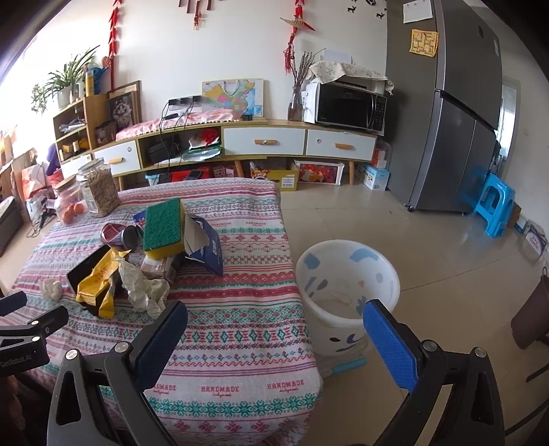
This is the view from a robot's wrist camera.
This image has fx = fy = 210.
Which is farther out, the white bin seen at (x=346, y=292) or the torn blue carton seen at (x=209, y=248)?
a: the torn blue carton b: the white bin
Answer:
b
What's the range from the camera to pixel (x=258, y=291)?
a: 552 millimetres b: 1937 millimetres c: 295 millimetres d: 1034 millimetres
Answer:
c
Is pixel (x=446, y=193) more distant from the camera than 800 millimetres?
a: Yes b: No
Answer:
a
